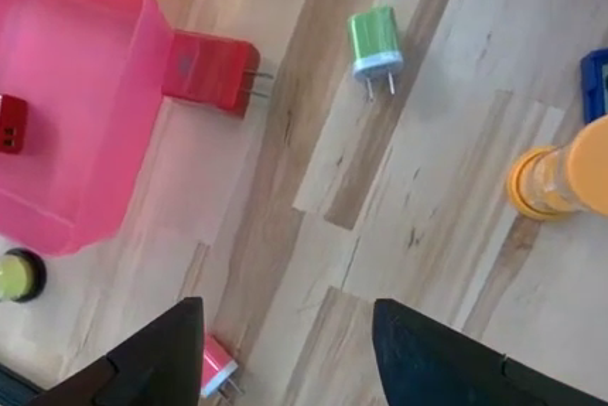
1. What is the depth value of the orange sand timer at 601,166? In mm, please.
roughly 183 mm
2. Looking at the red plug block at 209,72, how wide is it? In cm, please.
roughly 4.5 cm
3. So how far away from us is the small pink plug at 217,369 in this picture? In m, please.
roughly 0.313 m
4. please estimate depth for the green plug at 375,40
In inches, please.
roughly 10.6 in
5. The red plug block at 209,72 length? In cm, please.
roughly 7.2 cm
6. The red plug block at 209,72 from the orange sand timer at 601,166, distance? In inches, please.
roughly 8.7 in
